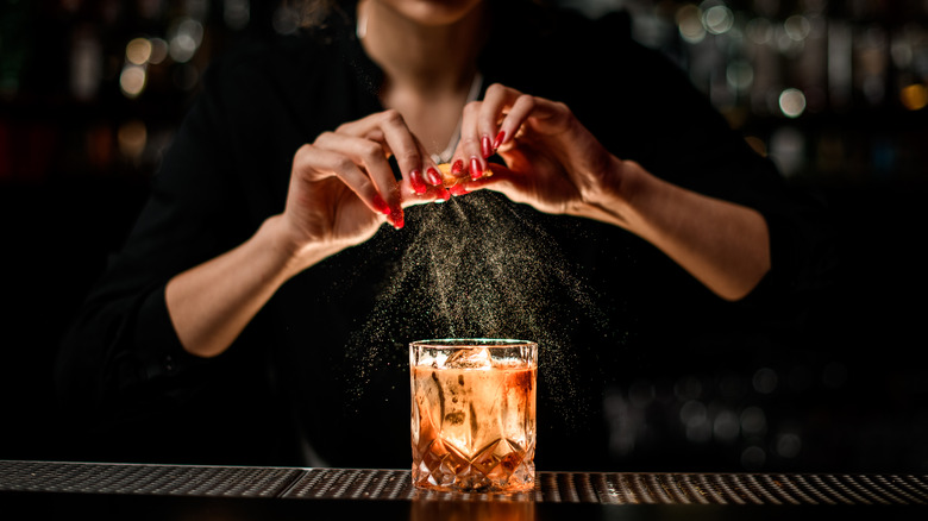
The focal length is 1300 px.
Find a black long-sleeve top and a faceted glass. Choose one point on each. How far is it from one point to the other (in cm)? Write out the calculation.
Black long-sleeve top: at (420, 265), depth ≈ 107.6 cm
Faceted glass: at (474, 414), depth ≈ 78.9 cm
Offset in the image plane ≈ 9.9 cm
Depth offset = 107.6 - 78.9 = 28.7 cm
Distance = √(offset in the image plane² + depth offset²) = √(9.9² + 28.7²) = 30.4 cm
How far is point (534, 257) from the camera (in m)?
1.094
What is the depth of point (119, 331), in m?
1.077
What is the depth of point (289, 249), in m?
0.979
